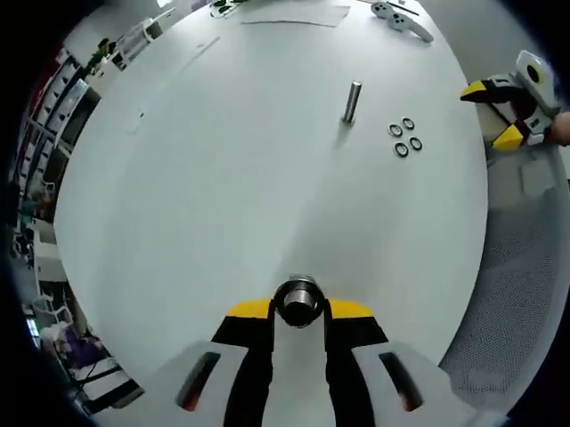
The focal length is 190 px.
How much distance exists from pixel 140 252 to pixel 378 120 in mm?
345

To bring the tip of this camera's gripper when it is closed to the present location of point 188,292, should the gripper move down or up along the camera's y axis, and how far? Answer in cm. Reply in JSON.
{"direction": "down", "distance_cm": 3.2}

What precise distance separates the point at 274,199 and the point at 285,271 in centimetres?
6.9

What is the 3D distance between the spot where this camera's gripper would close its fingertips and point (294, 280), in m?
0.007

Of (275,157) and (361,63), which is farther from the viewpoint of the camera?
(361,63)

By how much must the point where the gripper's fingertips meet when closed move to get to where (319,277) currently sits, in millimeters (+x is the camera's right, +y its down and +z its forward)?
(24, 6, 41)

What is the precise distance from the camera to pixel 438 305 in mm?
148

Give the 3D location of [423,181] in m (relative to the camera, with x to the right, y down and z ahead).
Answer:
(0.143, -0.039, 0.174)

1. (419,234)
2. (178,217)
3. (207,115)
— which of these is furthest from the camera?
(207,115)

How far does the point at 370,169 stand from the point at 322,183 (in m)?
0.053

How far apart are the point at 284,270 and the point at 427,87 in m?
0.353

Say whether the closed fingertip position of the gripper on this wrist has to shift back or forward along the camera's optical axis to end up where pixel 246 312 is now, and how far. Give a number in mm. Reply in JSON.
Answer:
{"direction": "back", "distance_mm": 41}

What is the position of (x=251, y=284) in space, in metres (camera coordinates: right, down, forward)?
(-0.042, 0.064, 0.168)

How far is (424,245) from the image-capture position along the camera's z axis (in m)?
0.162

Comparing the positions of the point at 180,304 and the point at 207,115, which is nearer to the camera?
the point at 180,304

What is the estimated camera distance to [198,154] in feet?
0.650

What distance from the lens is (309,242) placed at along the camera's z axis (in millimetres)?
171

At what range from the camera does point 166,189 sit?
19.4 centimetres

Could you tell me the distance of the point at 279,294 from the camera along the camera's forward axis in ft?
0.407

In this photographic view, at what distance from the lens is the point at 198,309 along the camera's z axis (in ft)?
0.545

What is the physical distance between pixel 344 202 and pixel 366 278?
7.6 cm

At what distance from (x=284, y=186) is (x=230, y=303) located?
0.425ft

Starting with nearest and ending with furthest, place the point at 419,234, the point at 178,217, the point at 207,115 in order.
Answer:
the point at 419,234 → the point at 178,217 → the point at 207,115

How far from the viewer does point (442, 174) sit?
173 millimetres

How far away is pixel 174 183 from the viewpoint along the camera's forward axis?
19.4cm

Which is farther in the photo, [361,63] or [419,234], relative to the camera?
[361,63]

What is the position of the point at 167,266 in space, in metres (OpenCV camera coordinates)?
(-0.148, 0.058, 0.176)
